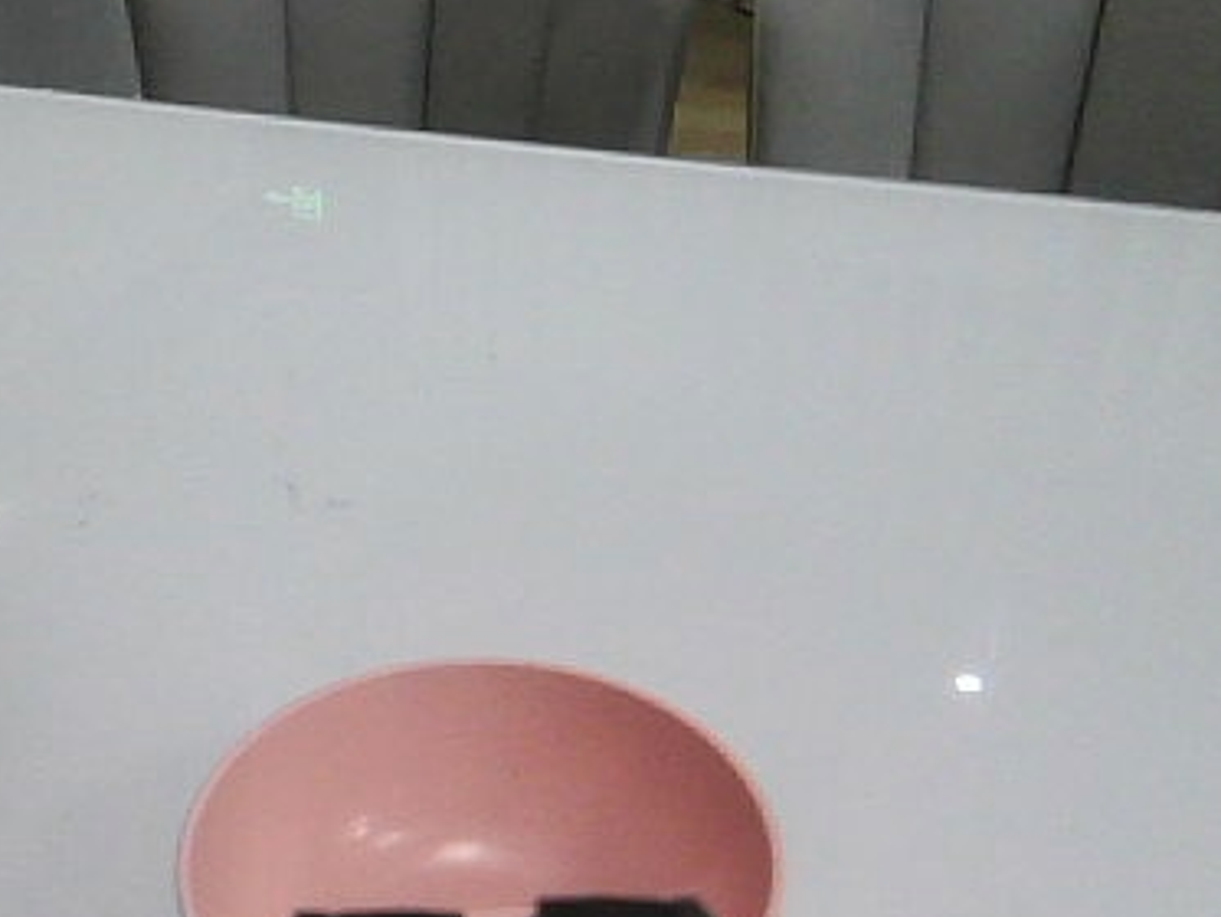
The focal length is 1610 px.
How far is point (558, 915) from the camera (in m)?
0.106
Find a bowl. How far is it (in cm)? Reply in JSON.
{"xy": [476, 790], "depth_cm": 40.5}
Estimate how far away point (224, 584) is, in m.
0.544
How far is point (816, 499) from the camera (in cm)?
59.1
